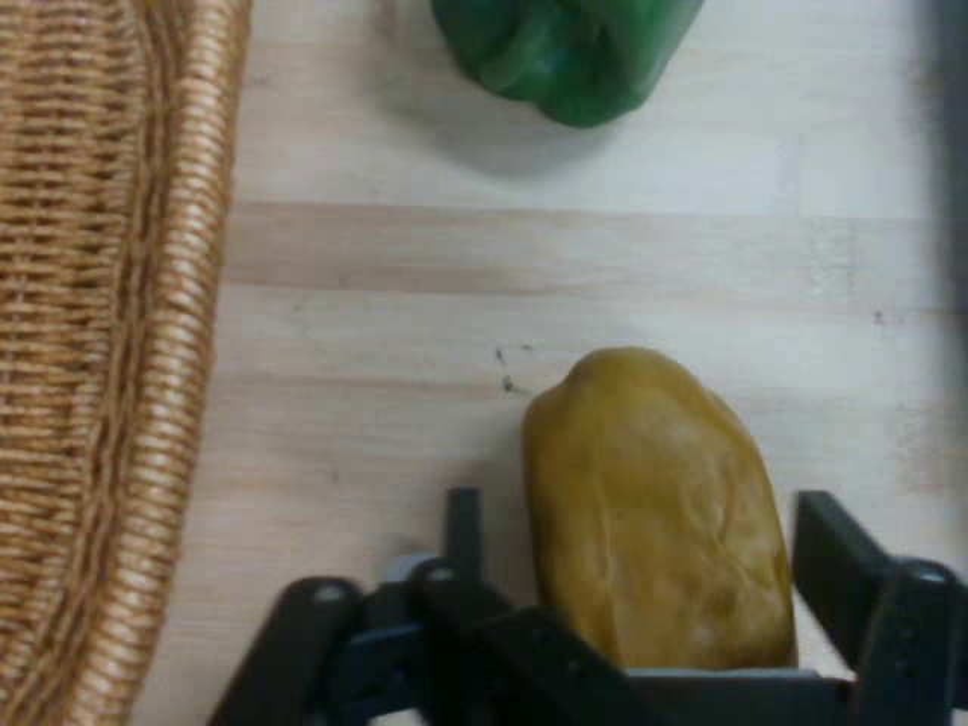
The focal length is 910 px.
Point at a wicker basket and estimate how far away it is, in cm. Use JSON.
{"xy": [118, 89], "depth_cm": 25.2}
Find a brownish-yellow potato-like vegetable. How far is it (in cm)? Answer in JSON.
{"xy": [660, 551], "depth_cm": 17.0}
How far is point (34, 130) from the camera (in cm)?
25.0
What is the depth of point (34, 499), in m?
0.224
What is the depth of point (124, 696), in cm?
14.8
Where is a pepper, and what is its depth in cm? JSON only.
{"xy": [586, 59], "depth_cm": 22.7}
